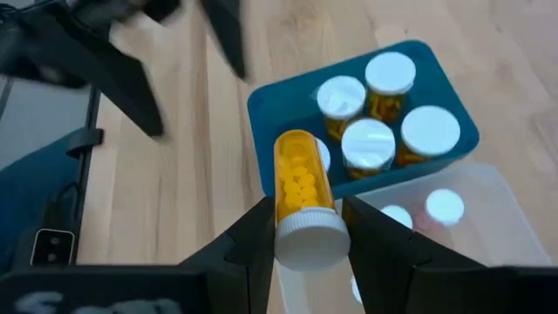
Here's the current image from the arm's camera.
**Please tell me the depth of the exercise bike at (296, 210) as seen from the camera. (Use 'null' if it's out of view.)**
null

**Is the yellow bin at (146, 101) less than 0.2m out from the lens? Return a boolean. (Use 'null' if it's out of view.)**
null

**Point to the teal plastic bin. (Use 'null' if it's out of view.)**
(279, 108)

